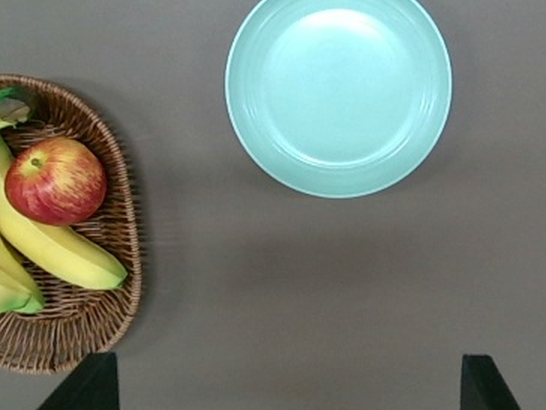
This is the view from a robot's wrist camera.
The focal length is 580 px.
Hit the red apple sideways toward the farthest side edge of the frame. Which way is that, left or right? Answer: right
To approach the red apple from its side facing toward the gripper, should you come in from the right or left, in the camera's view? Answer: right
